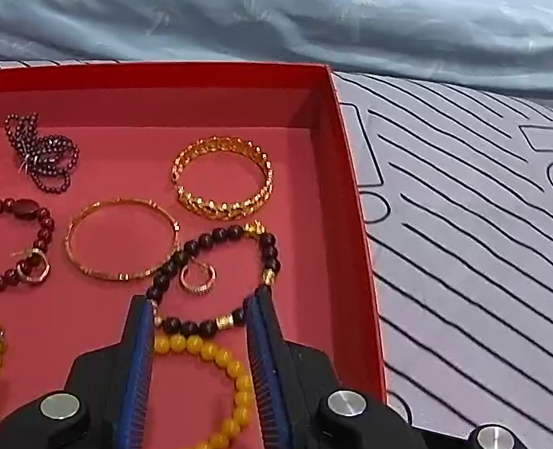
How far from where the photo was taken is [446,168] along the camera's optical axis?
11.75 inches

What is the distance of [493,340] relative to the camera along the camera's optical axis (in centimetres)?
22.3

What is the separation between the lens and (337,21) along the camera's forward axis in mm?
409

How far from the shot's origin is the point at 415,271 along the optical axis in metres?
0.25

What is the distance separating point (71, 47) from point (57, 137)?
0.19 meters

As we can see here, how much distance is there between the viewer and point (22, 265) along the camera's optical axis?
22.4 centimetres

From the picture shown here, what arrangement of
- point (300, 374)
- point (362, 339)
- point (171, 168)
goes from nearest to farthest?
1. point (300, 374)
2. point (362, 339)
3. point (171, 168)

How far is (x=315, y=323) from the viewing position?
0.735 ft

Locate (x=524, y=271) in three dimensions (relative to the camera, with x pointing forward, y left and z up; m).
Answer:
(0.251, -0.139, -0.027)

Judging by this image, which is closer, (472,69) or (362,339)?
(362,339)

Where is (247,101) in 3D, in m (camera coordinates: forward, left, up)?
(0.295, 0.017, 0.074)

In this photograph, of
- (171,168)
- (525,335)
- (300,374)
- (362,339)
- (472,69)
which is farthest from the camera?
(472,69)

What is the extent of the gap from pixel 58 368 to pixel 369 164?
0.21 m

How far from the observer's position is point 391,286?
0.24 metres

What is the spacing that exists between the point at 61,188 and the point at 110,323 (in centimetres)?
9.5

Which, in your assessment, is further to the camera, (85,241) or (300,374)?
(85,241)

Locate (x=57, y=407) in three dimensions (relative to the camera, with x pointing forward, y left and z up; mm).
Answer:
(74, 36, -32)

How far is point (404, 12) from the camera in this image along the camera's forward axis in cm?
40.0

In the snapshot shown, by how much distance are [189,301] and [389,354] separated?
96 millimetres

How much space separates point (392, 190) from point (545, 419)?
15.4 cm

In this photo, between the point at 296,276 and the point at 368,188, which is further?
the point at 368,188

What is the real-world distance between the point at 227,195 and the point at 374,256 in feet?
0.28

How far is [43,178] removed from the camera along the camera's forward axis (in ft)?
0.89
